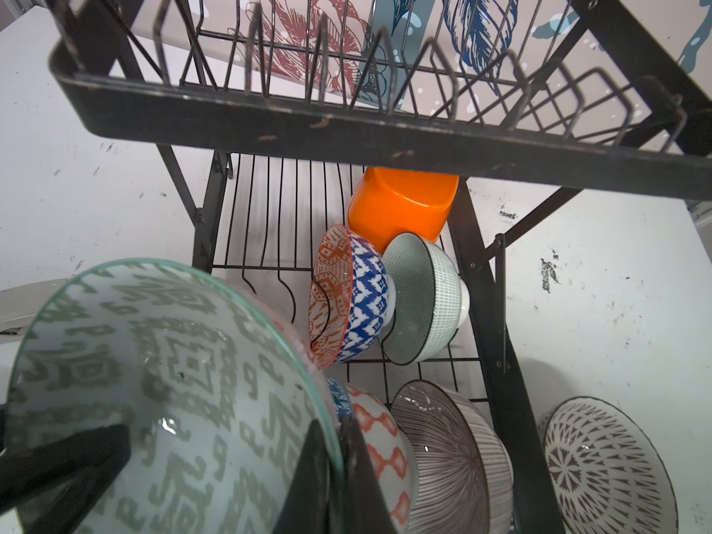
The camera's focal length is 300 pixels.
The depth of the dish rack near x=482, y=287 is 319 millimeters.
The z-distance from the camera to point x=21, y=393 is 94 millimeters.
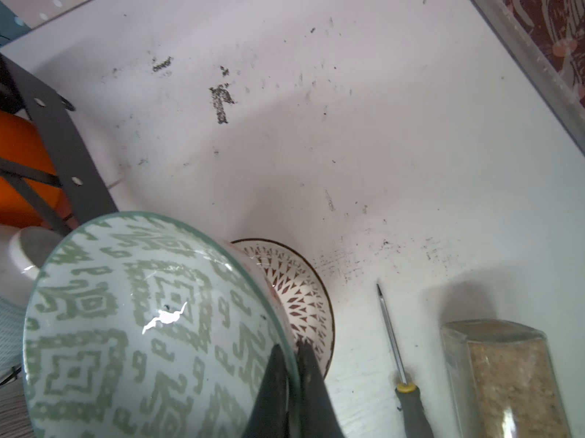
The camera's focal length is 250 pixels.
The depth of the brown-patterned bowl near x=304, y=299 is 172 millimeters.
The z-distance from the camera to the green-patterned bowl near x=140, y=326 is 132 millimeters.
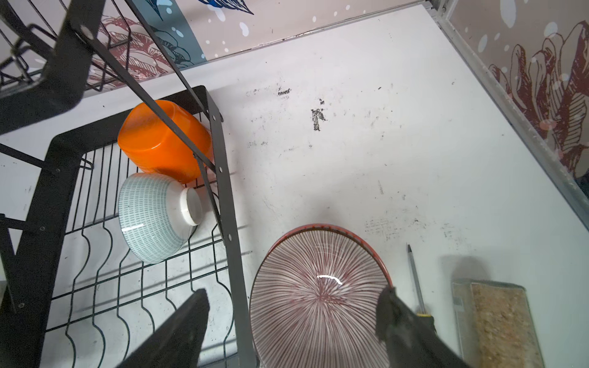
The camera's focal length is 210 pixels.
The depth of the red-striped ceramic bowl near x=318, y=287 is 183 millimeters.
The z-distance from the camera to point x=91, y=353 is 276 millimeters.
